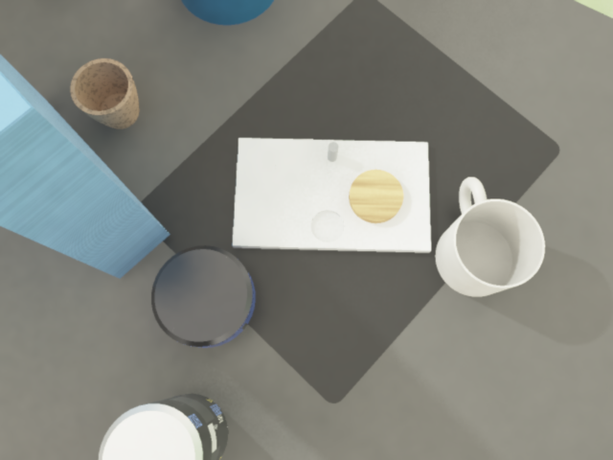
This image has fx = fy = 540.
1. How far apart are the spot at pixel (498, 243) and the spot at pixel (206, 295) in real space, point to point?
10.4 inches
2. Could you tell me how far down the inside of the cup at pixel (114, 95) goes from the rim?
1.7 inches
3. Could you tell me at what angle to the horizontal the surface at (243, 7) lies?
90°
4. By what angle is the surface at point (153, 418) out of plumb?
90°
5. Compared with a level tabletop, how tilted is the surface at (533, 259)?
89°
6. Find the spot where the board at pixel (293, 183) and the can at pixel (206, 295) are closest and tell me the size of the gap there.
0.4 inches
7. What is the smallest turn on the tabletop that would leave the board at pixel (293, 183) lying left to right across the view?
1°
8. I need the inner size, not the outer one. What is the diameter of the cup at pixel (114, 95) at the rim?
1.9 inches
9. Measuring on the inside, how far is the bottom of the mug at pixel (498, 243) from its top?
2.5 inches
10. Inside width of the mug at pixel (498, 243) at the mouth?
2.7 inches
